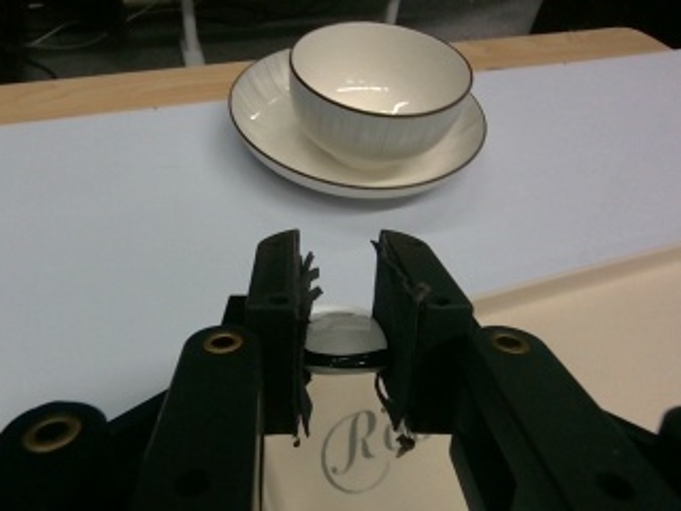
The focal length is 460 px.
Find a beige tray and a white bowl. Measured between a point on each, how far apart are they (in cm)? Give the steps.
Beige tray: at (639, 320), depth ≈ 25.7 cm
White bowl: at (379, 77), depth ≈ 33.2 cm
Offset across the image ≈ 21.1 cm
Depth offset = 33.2 − 25.7 = 7.5 cm
Distance = √(offset across the image² + depth offset²) = √(21.1² + 7.5²) = 22.4 cm
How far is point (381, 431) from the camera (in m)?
0.208
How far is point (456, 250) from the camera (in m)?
0.287
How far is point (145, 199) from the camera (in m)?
0.301
